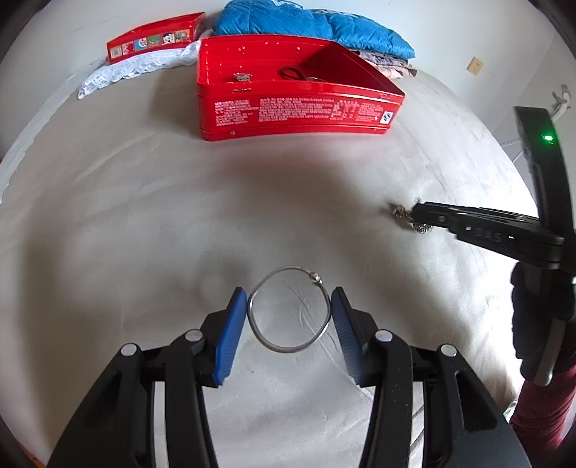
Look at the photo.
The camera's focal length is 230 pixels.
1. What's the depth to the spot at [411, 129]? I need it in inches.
Approximately 12 inches.
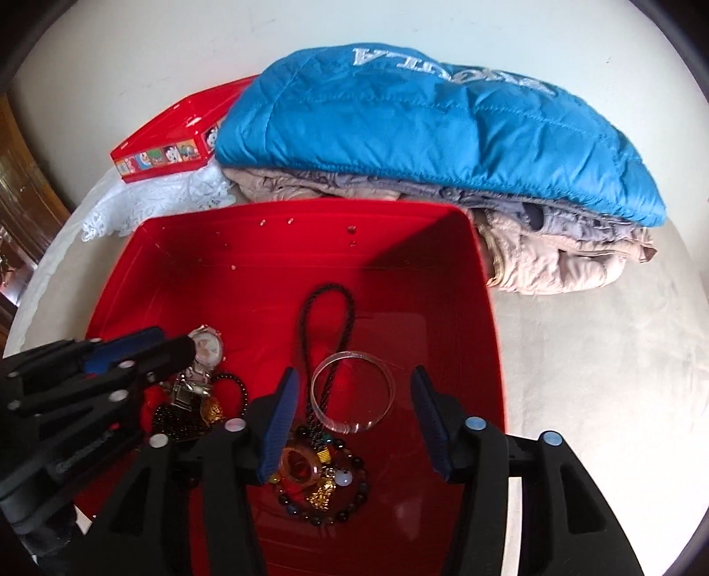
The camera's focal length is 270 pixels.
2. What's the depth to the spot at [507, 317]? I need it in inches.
Approximately 7 inches.
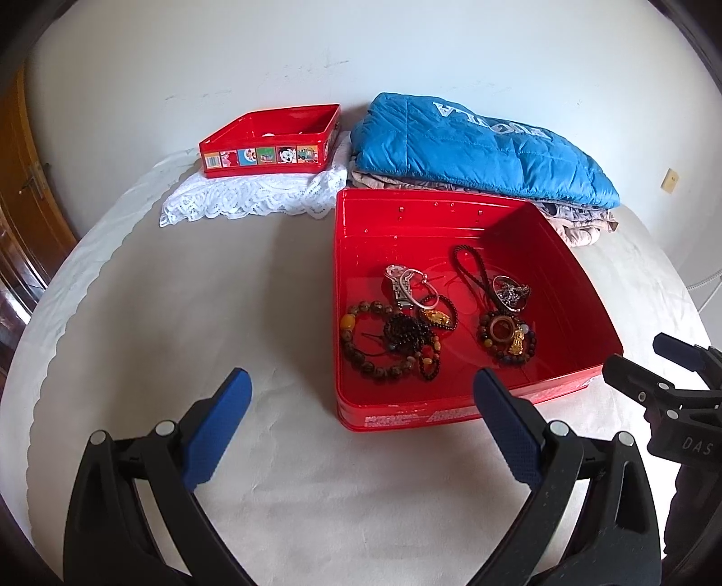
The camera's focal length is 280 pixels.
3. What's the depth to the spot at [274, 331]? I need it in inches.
Approximately 10 inches.
